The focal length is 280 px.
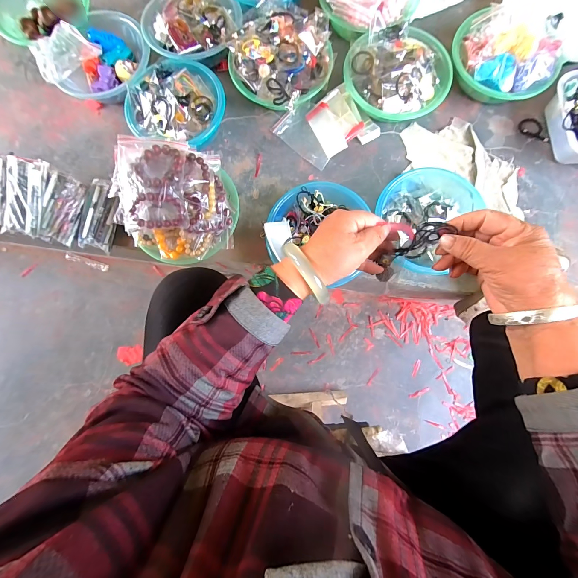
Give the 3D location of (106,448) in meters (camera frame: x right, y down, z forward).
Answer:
(-0.131, 0.114, 0.201)

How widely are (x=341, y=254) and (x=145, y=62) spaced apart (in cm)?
75.5

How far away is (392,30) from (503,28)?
24.1cm

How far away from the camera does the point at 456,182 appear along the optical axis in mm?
599

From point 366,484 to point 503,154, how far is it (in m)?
0.793

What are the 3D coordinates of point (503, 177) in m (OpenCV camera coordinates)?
(0.513, -0.266, 0.649)

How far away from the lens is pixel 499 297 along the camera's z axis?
24.6 centimetres

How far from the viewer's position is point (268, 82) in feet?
1.952

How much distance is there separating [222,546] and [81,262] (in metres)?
0.938

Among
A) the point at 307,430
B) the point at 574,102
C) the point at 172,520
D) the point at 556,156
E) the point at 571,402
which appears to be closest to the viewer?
the point at 172,520

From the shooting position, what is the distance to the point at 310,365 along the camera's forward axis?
79.1 cm

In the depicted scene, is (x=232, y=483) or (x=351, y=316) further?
(x=351, y=316)

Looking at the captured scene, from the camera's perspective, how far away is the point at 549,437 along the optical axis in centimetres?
22.8

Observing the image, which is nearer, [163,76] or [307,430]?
[307,430]

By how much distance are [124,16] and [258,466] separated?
979mm

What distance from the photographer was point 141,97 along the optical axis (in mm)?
595

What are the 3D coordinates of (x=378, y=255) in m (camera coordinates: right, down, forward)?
(0.103, -0.039, 0.318)

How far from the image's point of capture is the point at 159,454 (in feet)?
0.705

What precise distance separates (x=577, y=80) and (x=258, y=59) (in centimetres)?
69.4

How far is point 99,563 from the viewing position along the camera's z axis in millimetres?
140

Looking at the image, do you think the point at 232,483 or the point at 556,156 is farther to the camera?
the point at 556,156

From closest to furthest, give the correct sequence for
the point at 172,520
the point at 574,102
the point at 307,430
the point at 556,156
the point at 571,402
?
the point at 172,520 < the point at 571,402 < the point at 307,430 < the point at 574,102 < the point at 556,156

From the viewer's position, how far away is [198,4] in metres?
0.632
